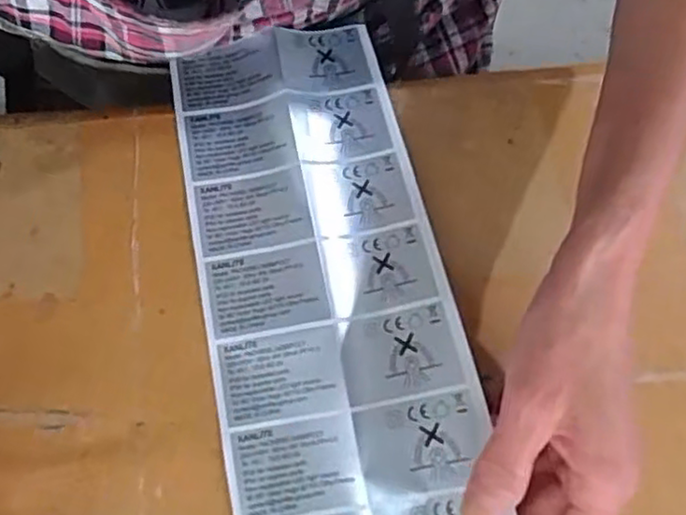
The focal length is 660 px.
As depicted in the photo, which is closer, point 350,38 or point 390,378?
point 390,378

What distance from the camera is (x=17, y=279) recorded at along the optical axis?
33.0 centimetres

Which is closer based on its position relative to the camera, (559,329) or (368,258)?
(559,329)

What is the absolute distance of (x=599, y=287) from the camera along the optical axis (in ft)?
0.959

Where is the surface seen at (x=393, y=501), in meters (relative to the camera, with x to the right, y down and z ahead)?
(0.021, 0.111, 0.333)

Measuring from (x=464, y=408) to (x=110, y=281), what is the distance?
0.185 m

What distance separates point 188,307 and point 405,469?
0.130 metres

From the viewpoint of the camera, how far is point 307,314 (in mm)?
338

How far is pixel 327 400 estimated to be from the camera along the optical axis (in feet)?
1.098

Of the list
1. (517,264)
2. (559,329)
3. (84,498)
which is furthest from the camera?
(517,264)

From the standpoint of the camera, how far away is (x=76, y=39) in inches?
10.03

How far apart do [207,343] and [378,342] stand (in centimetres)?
8.6

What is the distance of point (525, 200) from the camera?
0.385 m

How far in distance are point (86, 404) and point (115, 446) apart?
2.5 centimetres

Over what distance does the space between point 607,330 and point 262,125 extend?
19.4 cm

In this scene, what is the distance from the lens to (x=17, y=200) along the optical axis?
0.336m

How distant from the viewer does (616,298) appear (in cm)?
29.4

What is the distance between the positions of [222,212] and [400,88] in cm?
12.8

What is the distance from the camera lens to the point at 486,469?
0.975ft

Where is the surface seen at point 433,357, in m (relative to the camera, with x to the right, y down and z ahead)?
(0.041, 0.047, 0.342)

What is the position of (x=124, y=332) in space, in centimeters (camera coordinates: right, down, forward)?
(-11.3, 3.8, 33.3)

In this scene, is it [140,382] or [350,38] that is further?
[350,38]

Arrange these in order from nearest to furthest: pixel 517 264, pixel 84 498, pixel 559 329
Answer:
pixel 559 329
pixel 84 498
pixel 517 264
